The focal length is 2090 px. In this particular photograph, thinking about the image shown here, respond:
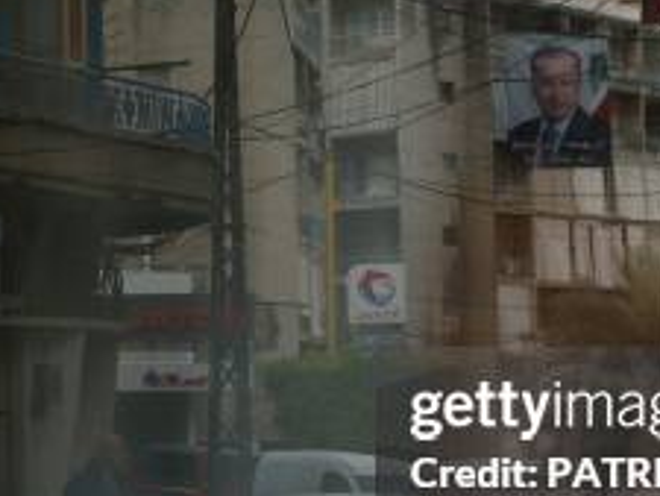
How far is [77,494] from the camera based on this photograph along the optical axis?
12.4 meters

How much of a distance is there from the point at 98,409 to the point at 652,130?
553cm

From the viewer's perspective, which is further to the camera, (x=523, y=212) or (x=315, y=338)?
(x=315, y=338)

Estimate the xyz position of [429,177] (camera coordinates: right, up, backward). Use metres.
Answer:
(0.88, 0.62, -18.56)

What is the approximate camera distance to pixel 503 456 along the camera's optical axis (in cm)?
1560

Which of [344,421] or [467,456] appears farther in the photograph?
[344,421]

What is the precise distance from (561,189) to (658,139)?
3.43 m

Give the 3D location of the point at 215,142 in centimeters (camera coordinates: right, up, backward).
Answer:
(-100, 93, -1834)

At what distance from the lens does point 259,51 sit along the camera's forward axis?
1976cm

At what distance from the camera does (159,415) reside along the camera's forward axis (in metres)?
23.8

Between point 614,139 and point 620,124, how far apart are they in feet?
0.41

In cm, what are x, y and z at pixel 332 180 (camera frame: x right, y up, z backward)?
(3, 67, -2087)

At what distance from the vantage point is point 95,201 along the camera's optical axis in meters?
17.7

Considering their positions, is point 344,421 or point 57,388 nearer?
point 57,388

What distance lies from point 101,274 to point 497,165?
5.10 m

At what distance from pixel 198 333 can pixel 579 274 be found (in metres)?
5.01

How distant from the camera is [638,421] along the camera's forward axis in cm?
1758

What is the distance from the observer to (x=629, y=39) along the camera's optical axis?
14.7 meters

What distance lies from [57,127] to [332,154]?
4.40m

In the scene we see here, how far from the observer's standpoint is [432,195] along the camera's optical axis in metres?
18.3

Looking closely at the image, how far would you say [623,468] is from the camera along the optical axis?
419 inches
